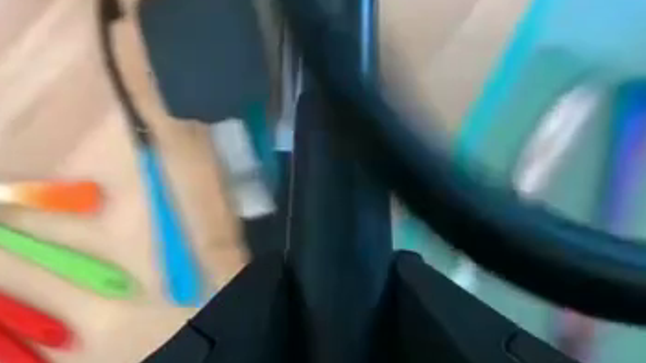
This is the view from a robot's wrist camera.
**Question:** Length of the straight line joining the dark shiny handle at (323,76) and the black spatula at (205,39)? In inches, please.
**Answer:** A string stretched from the dark shiny handle at (323,76) to the black spatula at (205,39) would measure 10.7 inches.

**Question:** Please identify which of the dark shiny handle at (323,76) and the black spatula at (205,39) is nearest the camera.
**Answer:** Between the black spatula at (205,39) and the dark shiny handle at (323,76), the nearer to the camera turns out to be the dark shiny handle.

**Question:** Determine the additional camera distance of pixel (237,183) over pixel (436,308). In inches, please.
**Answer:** In this image, pixel (237,183) is behind pixel (436,308) by roughly 10.5 inches.

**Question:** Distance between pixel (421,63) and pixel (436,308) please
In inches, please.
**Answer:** The vector from pixel (421,63) to pixel (436,308) has a length of 11.6 inches.

